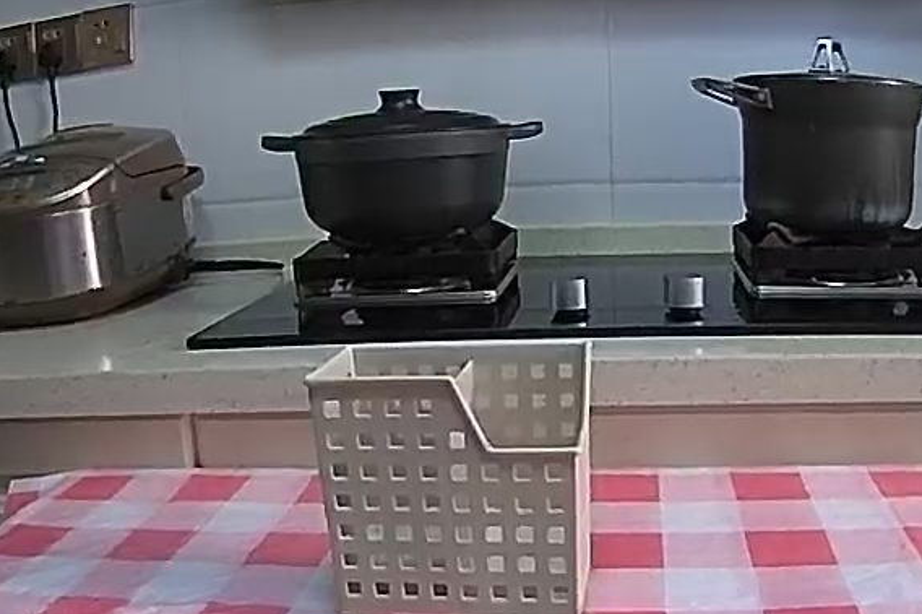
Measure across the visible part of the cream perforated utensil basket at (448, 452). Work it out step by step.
Real size: about 14.5 cm
Edge pixels: (320, 483), (586, 483)
Apparent size = 586 - 320 = 266 px
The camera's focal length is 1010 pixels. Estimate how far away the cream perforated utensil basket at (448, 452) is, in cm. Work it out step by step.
Distance from the camera = focal length * real size / apparent size = 1010 * 14.5 / 266 = 55.1 cm
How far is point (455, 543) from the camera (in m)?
0.543
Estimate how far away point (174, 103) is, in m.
1.320
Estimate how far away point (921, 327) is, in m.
0.817
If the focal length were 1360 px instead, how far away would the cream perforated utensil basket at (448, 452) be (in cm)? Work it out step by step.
Distance from the camera = focal length * real size / apparent size = 1360 * 14.5 / 266 = 74.1 cm
